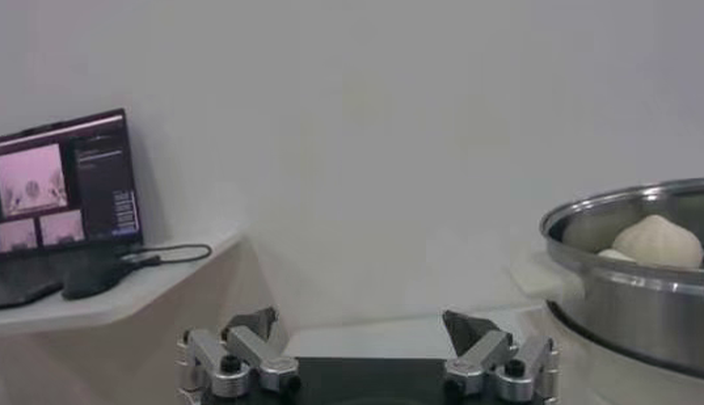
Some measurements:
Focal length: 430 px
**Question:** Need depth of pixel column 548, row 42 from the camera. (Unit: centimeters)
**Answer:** approximately 67.7 centimeters

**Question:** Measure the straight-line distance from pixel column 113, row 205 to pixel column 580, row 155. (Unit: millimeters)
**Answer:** approximately 816 millimeters

